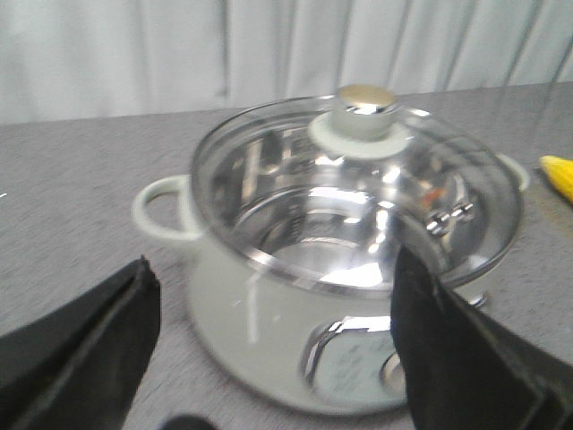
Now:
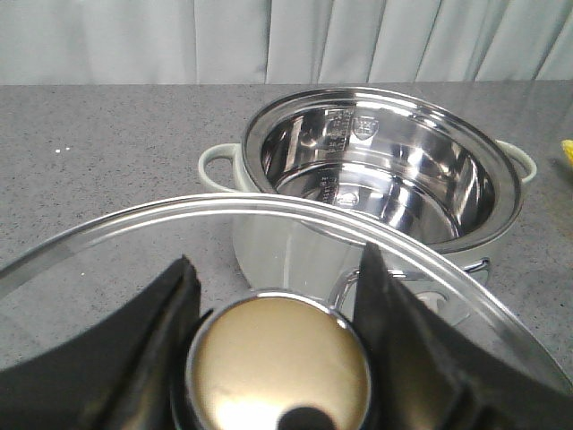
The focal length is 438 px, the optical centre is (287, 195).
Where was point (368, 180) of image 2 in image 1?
[341, 205]
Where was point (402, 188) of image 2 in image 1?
[380, 211]
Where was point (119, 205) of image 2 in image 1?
[55, 259]
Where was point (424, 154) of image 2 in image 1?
[402, 172]
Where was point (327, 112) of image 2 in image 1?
[288, 132]
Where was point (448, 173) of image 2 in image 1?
[429, 191]
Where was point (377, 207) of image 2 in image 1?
[353, 234]
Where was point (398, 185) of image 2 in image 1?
[376, 208]
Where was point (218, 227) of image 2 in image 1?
[173, 273]
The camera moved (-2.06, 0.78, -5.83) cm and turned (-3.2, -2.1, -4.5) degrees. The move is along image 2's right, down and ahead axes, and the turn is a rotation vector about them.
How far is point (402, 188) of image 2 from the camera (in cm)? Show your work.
Match in image 1: (380, 211)
Lens distortion: small
Corrected for the turn = (380, 211) rotated by (3.2, 2.1, 4.5) degrees = (396, 195)
Shift in y = 195 - 188 = 7 px, too small to triangulate
Depth by eye ≈ 47.4 cm
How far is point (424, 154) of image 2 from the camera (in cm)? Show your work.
Match in image 1: (402, 172)
Lens distortion: small
Corrected for the turn = (402, 172) rotated by (3.2, 2.1, 4.5) degrees = (422, 157)
Shift in y = 157 - 154 = 3 px, too small to triangulate
Depth by eye ≈ 45.7 cm
